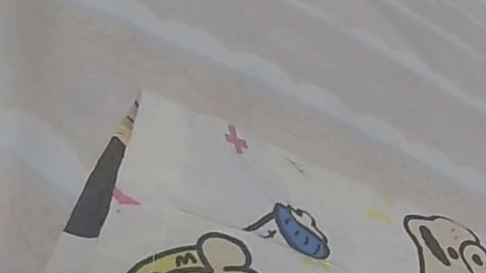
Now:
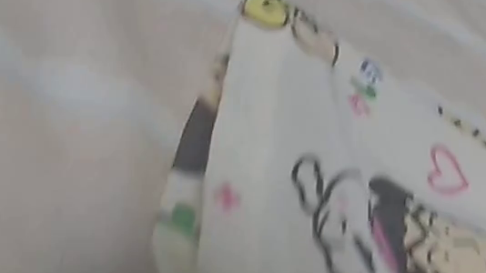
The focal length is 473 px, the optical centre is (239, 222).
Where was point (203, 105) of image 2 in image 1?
[117, 144]
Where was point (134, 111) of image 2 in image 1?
[31, 144]
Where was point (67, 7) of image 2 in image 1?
out of view
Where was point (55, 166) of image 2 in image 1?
out of view
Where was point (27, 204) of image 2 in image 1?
out of view
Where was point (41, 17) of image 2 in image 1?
out of view
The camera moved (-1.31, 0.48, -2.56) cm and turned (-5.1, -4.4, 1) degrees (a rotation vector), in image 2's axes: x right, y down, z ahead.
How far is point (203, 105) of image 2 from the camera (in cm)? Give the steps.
In image 1: (117, 144)
Lens distortion: small
Without the rotation = (117, 144) rotated by (5.1, 4.4, -1) degrees = (151, 104)
Disparity in x = 151 - 203 = -52 px
Pixels from centre = 151 - 239 = -88 px
Depth = (focal length × move right - pixels from centre × move ahead) / disparity = (473 × (-1.31) - (-88) × (-2.56)) / (-52) = (-619.63 - 225.28) / (-52) = -844.91 / (-52) = 16.2 cm
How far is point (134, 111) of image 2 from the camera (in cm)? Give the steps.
In image 1: (31, 144)
Lens distortion: too large to triangulate
Estimated depth ≈ 14.4 cm
